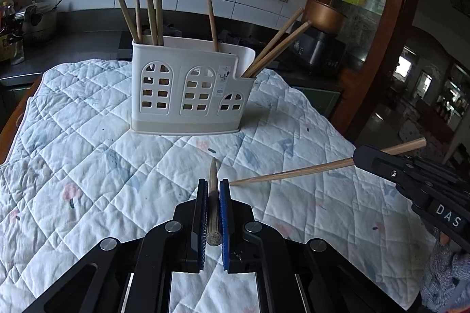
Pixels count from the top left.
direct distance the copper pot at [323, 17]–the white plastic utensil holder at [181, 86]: 96.6 cm
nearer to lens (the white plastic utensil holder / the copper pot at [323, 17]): The white plastic utensil holder
